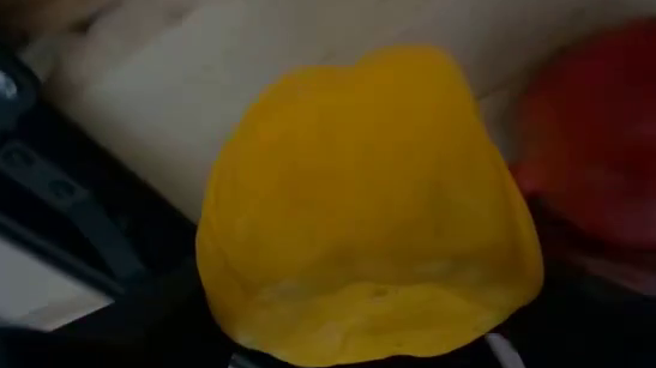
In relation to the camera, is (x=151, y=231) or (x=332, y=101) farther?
(x=151, y=231)

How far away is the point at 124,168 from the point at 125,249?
3.8 cm

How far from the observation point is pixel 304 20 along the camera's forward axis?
0.143m

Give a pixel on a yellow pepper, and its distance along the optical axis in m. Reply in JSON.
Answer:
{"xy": [371, 209], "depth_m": 0.068}

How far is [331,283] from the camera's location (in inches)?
2.72

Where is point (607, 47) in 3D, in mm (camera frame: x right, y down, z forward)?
(88, -43, 119)

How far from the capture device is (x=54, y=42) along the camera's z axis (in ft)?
0.477

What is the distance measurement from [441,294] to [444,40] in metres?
0.111

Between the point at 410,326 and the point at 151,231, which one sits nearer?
the point at 410,326

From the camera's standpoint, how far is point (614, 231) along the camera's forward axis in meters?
0.127

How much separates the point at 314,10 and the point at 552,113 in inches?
3.55

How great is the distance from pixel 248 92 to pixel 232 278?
10.4 centimetres

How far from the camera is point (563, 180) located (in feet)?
0.417

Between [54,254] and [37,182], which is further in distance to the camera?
[54,254]

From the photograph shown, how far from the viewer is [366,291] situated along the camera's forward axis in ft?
0.233

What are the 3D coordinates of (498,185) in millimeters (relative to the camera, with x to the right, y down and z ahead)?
(32, 0, 72)

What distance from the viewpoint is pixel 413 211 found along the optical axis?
67 millimetres

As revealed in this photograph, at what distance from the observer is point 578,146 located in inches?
4.75
